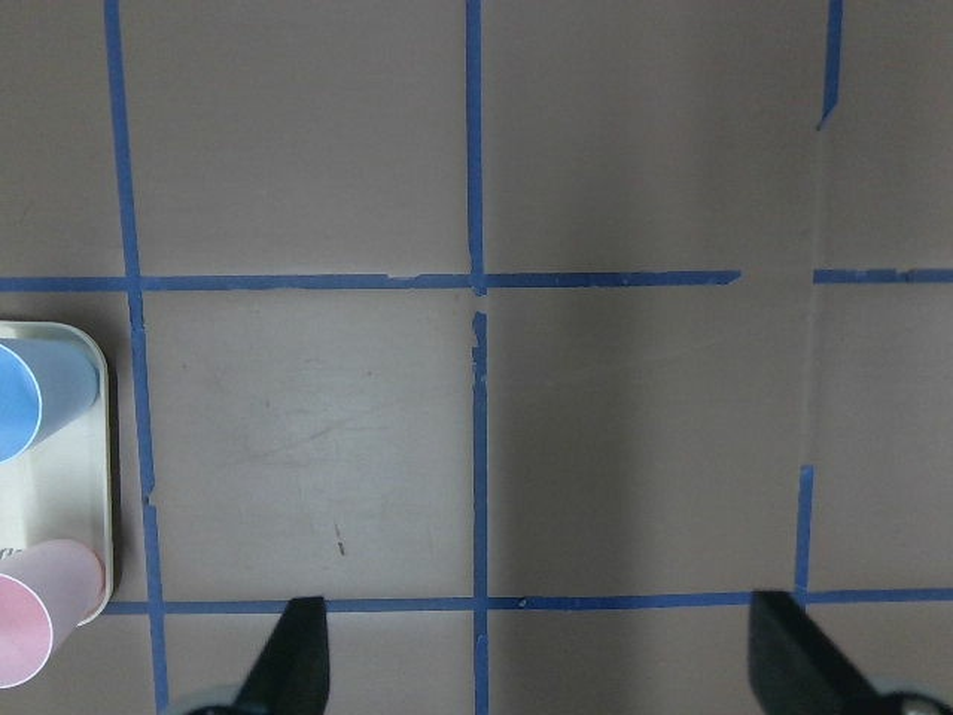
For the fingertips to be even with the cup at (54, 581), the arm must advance 27.3 cm.
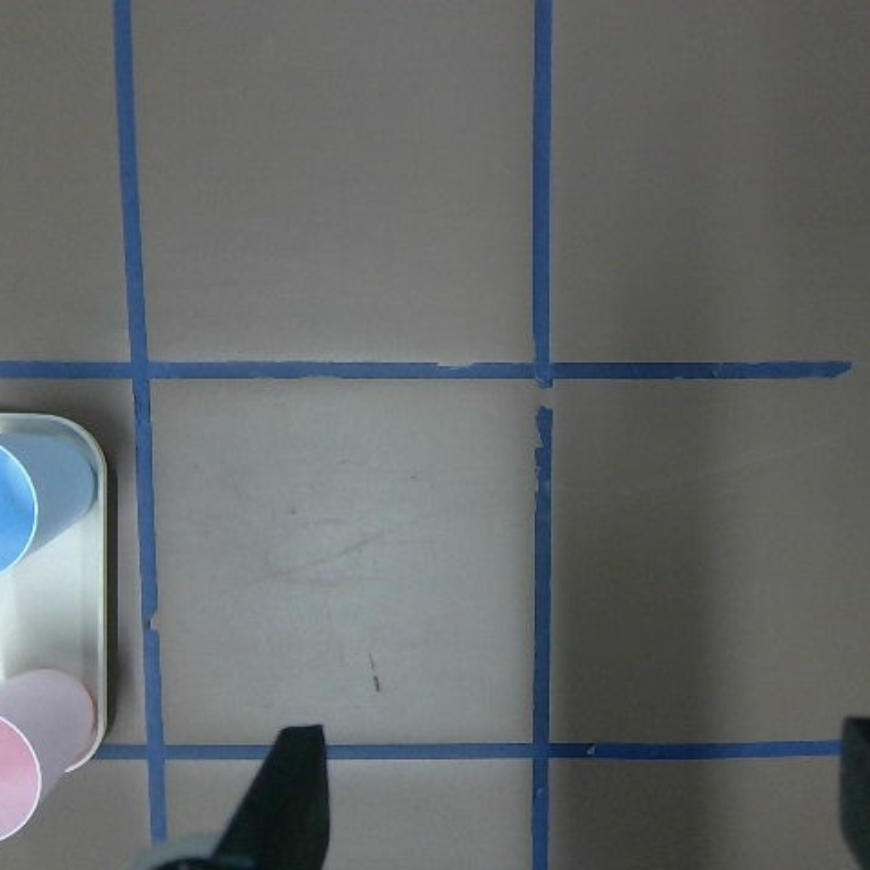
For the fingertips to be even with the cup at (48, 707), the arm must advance 29.8 cm.
